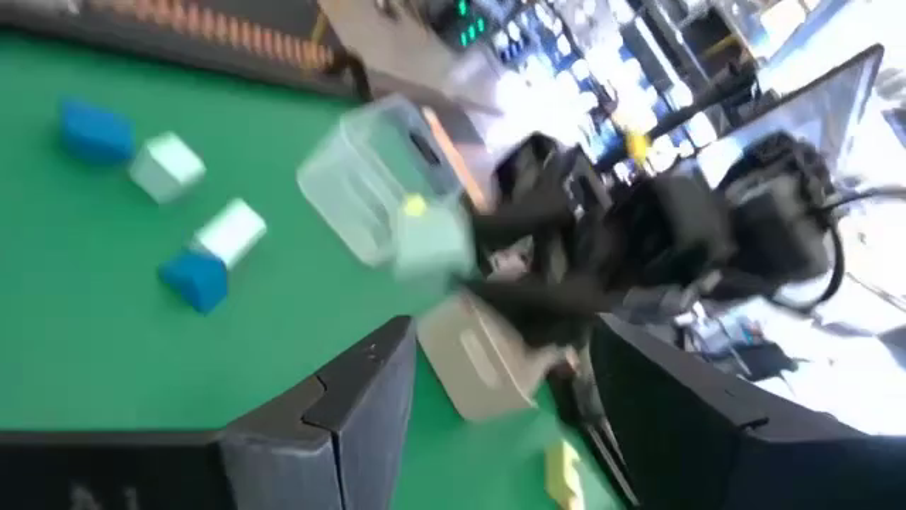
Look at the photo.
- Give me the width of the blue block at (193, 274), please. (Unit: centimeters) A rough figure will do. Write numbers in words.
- Four centimetres.
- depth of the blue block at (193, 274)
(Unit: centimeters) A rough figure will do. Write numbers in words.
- Thirty-one centimetres.
